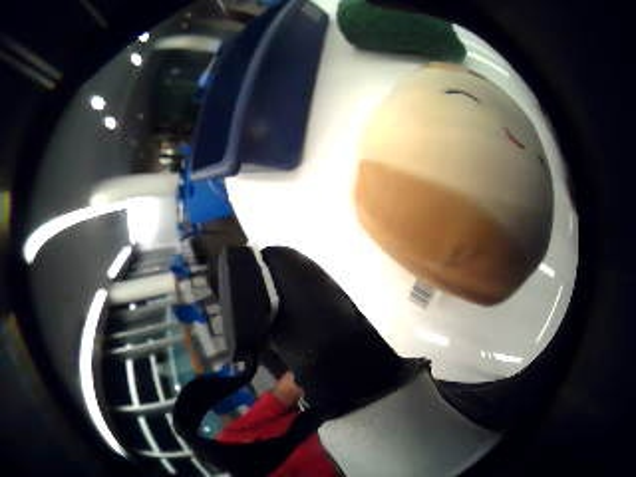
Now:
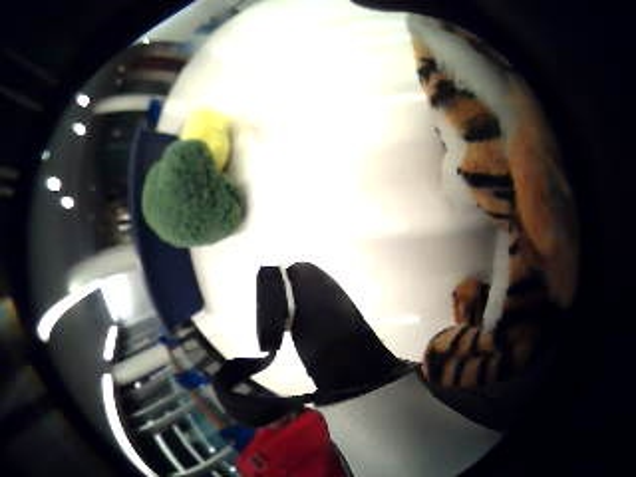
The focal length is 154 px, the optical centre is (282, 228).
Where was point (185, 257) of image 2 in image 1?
[310, 94]
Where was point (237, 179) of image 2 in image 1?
out of view
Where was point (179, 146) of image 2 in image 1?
moved
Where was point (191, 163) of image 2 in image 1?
moved
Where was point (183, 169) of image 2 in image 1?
moved
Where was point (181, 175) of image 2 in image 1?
moved
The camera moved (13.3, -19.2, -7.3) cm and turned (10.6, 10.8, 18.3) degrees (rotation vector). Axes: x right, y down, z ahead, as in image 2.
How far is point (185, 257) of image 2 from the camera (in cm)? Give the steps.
In image 1: (310, 94)
Lens distortion: too large to triangulate
Depth ≈ 25.5 cm
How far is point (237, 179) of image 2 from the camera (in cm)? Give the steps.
In image 1: out of view, so can't triangulate
Depth ≈ 14.9 cm
